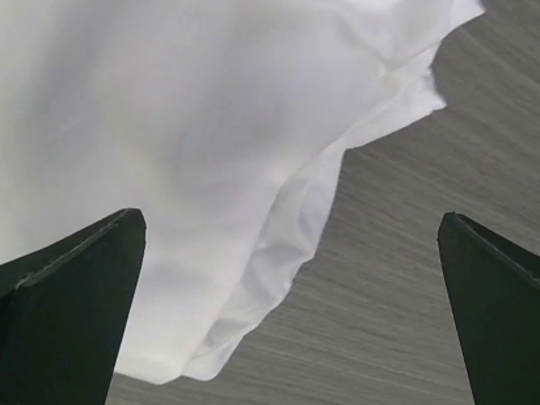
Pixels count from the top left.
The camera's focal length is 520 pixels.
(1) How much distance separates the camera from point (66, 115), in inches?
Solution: 6.3
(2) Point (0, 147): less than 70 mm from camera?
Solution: No.
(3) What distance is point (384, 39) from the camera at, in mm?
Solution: 183
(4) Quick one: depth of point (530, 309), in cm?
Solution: 9.1
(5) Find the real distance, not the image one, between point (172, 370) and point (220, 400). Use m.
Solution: 0.049
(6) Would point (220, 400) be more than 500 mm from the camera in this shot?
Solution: No.
